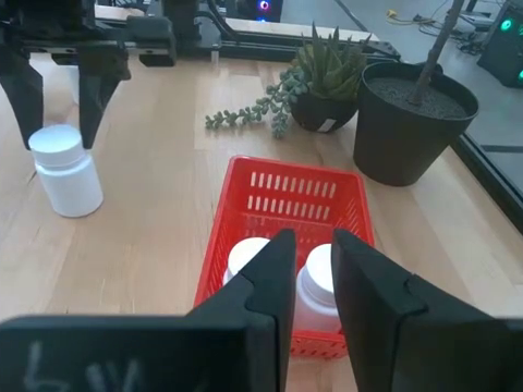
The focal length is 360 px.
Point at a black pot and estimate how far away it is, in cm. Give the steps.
Position in the image: (404, 137)
Endpoints: (358, 119), (463, 132)
Span in the image = sqrt((463 - 358)**2 + (132 - 119)**2) = 106 px
True span ~ 10.1 cm
Distance from the camera = focal length * true span / span in the image = 360 * 10.1 / 106 = 34.3 cm
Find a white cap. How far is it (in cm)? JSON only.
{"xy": [56, 141], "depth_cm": 26.2}
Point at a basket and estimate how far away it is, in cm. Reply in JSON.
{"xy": [278, 196], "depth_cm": 31.7}
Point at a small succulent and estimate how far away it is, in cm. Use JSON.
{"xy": [321, 74], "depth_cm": 39.0}
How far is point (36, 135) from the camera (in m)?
0.262
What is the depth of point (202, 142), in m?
0.403
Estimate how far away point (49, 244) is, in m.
0.277
